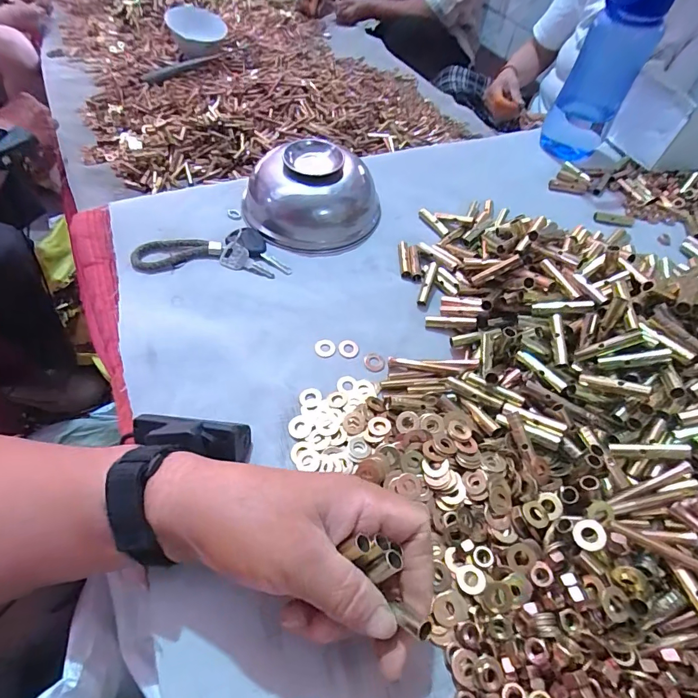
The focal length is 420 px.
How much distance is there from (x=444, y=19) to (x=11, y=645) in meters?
2.053

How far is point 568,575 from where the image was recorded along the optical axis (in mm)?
240

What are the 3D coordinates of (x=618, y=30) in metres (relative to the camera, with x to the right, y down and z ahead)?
(0.299, -0.353, 0.469)

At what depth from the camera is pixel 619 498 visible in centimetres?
26.2

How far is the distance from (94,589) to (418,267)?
0.363 m

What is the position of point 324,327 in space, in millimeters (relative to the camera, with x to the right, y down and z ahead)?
(-20, -19, 358)

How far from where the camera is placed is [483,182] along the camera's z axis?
1.696 ft

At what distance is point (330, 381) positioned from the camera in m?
0.330

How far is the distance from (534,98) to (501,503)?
1.385 metres

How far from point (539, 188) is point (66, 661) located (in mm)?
626

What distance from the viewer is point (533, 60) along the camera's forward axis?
1159 mm

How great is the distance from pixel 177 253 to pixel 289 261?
0.330 ft

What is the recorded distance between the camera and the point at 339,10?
1499mm

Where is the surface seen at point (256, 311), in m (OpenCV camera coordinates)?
(-0.079, -0.032, 0.359)

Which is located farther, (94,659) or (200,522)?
(94,659)

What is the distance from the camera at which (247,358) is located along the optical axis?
1.069 feet

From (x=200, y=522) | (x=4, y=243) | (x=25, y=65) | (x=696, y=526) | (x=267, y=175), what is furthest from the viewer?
(x=25, y=65)

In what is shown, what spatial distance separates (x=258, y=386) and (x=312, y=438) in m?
0.056

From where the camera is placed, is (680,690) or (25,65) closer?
(680,690)

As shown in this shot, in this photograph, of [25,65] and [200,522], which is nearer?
[200,522]

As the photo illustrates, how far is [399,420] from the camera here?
0.989 feet

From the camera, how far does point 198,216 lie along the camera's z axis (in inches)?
16.29

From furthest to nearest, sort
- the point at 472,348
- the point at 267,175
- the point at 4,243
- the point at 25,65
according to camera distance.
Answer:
the point at 25,65
the point at 4,243
the point at 267,175
the point at 472,348
